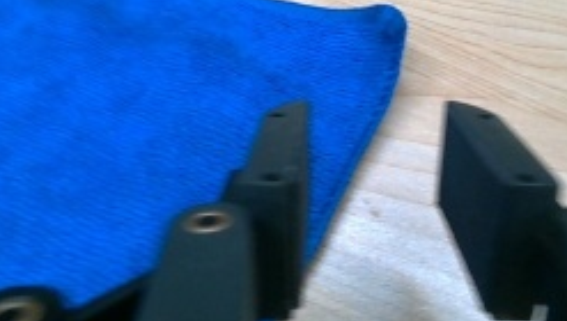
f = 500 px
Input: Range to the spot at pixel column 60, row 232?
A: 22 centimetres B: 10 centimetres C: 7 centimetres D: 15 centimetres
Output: D
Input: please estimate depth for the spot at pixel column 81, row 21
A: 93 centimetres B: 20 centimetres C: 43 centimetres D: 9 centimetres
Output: B
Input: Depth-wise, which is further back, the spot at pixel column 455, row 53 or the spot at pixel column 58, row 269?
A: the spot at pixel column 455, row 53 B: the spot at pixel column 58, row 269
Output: A
